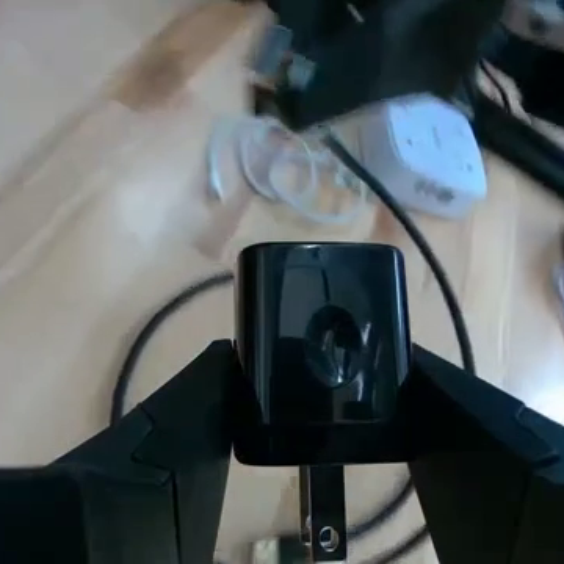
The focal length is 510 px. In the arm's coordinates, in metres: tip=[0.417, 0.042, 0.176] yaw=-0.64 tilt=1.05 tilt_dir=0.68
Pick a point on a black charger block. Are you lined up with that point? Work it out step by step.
Black charger block: pixel (318, 353)
Where the gripper would land if it went straight down: (326, 366)
Gap right in the image ≈ -0.011 m
Gap up in the image ≈ -0.008 m (measured in the arm's xy plane; from this camera angle, the point appears above the landing spot)
Image right, in the arm's axes = (cos(yaw), sin(yaw)) = (cos(-0.64), sin(-0.64)) = (0.802, -0.597)
Image up, in the arm's axes = (-sin(yaw), cos(yaw)) = (0.597, 0.802)
Move = gap right × image right + gap up × image up = -0.011 × (0.802, -0.597) + (-0.008) × (0.597, 0.802) = (-0.014, 0.000) m
Goal = tip + move = (0.417, 0.042) + (-0.014, 0.000) = (0.403, 0.042) m
Length of the move = √((-0.014)² + 0.000²) = 0.014 m
Lined up (within 0.02 m)? 0.014 < 0.02, so yes
